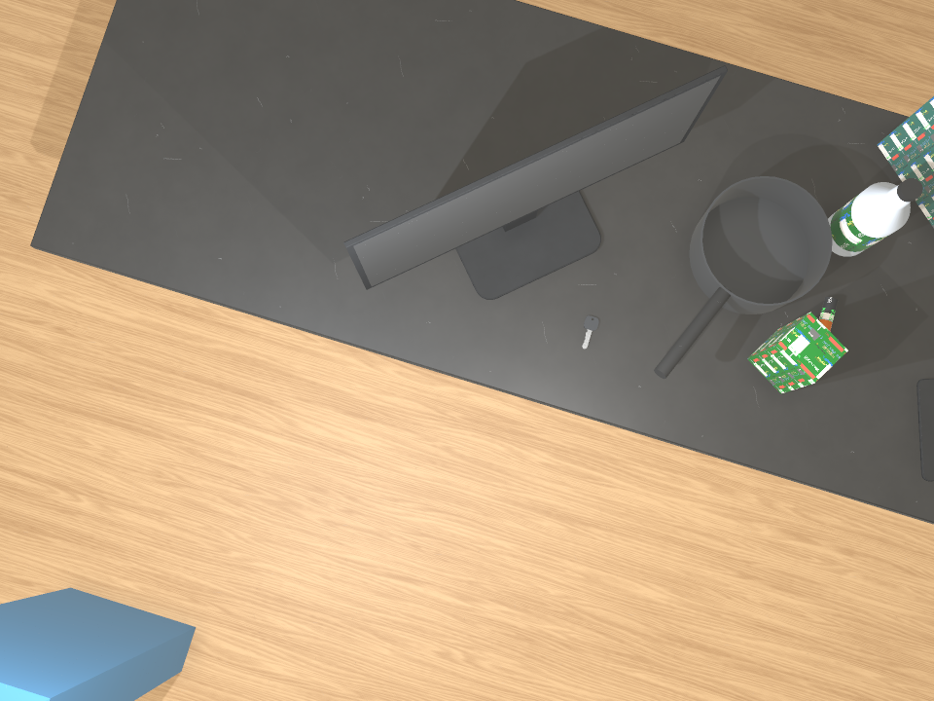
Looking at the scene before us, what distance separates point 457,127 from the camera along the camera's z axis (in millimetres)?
2065

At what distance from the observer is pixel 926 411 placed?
2.005 m

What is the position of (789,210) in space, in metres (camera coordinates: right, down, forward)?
(0.517, -0.224, 2.038)

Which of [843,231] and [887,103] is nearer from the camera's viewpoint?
[843,231]

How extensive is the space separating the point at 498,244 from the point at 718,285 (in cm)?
35.4

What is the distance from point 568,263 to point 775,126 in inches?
16.11

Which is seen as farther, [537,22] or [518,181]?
[537,22]

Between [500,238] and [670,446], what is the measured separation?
89.3cm

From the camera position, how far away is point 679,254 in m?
2.042

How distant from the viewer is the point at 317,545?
8.910 ft

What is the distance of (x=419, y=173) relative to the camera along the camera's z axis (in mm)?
2056

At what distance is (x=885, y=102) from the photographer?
2827 millimetres

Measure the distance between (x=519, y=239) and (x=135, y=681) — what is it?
41.09 inches

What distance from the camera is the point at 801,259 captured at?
2037 mm

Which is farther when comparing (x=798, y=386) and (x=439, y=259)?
(x=439, y=259)

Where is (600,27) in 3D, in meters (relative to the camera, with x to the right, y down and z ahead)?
(0.219, -0.529, 2.084)

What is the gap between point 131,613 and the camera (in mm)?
2612

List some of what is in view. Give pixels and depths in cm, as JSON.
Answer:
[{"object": "pot", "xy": [754, 253], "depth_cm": 203.8}, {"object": "box", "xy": [798, 353], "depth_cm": 182.6}]
